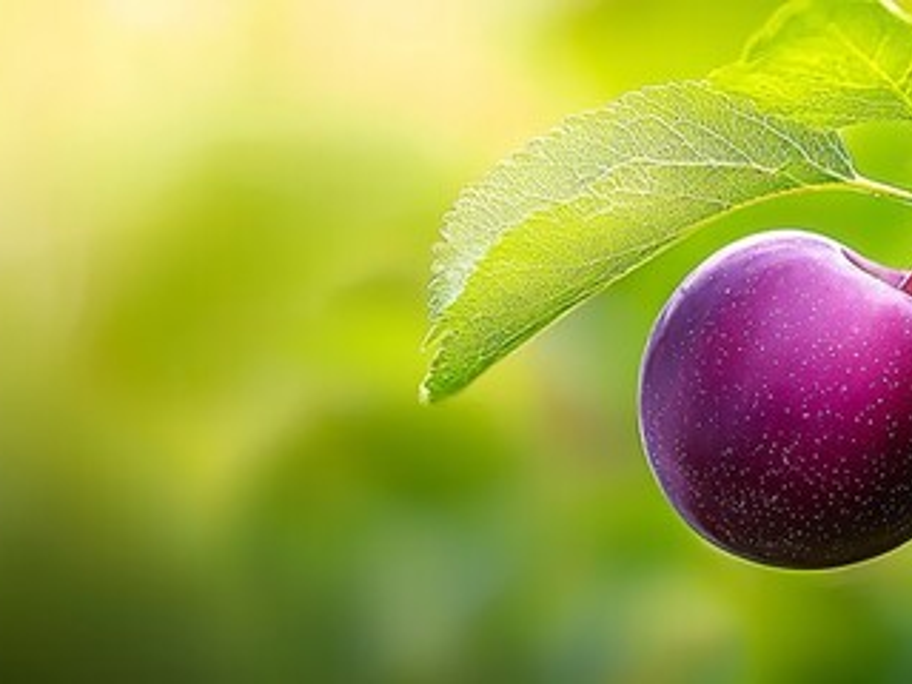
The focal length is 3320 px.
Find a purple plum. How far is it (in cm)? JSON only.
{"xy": [796, 403], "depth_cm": 52.3}
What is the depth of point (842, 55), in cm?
50.6
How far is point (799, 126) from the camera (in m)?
0.514
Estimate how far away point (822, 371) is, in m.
0.520
